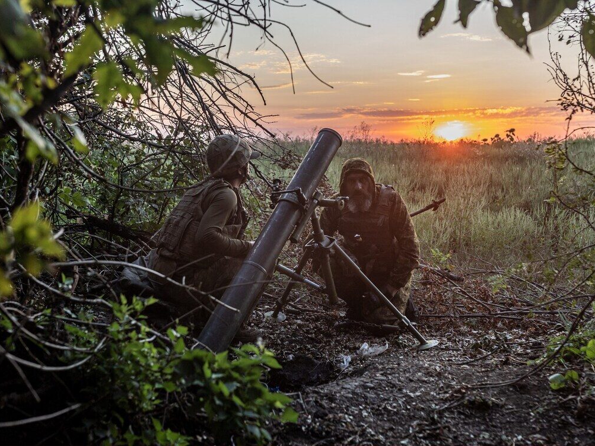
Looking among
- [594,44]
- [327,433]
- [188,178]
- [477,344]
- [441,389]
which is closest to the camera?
[594,44]

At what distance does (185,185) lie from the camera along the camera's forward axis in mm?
4822

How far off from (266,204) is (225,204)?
210 centimetres

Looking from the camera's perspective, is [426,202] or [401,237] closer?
[401,237]

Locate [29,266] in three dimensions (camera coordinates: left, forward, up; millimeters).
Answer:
(620, 1178, -101)

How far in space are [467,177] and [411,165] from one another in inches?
92.0

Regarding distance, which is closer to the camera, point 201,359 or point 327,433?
point 201,359

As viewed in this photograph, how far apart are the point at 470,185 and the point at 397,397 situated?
9037 mm

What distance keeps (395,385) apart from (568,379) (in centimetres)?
97

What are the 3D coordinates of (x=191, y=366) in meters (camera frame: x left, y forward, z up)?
(0.38, 1.86, -0.52)

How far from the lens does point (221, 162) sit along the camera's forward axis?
152 inches

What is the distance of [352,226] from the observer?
496 cm

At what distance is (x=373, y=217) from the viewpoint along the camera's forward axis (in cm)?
484

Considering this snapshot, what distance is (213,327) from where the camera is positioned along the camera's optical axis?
9.48 feet

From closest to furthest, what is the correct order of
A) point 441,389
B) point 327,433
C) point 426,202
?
point 327,433
point 441,389
point 426,202

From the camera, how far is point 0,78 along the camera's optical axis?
2.45m

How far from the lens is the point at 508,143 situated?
17.2m

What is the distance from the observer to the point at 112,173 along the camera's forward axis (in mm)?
5266

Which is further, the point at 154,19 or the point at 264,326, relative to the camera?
the point at 264,326

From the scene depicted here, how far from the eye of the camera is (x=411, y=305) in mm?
5105

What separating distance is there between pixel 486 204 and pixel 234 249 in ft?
23.3

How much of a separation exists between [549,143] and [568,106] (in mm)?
300

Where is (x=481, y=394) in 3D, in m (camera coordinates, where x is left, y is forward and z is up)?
(-1.07, 2.97, -0.99)
